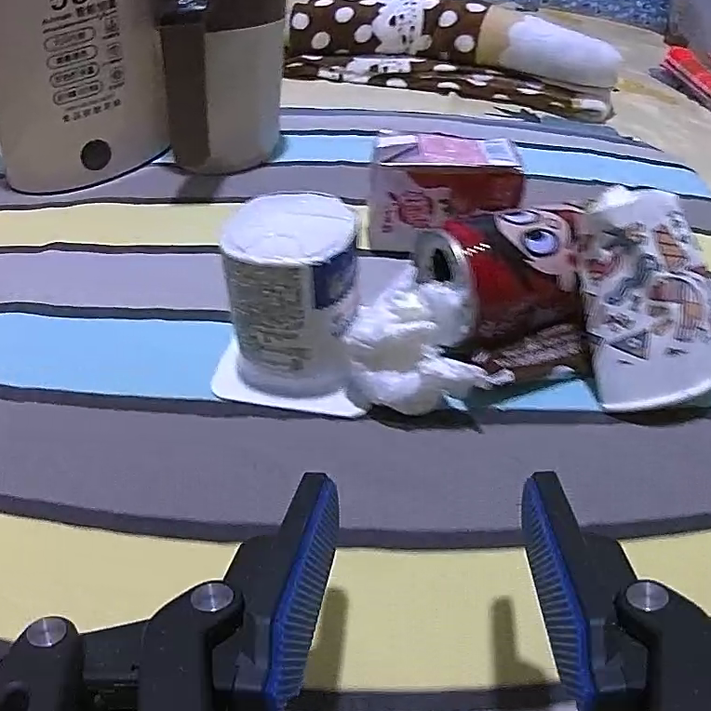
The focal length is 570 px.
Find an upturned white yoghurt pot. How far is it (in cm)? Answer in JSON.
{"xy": [292, 292], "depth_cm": 17.6}
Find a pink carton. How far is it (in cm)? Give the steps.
Location: (441, 180)
Endpoints: (369, 193), (524, 193)
Size in the image = 524 - 369 = 155 px
True size ~ 7.3 cm
Distance = focal length * true size / size in the image = 570 * 7.3 / 155 = 26.8 cm
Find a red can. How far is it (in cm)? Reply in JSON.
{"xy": [506, 275], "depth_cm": 20.6}
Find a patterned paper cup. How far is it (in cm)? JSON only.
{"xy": [650, 311], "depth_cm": 20.4}
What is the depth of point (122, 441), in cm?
17.8
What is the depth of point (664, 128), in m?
0.713
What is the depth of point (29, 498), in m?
0.153
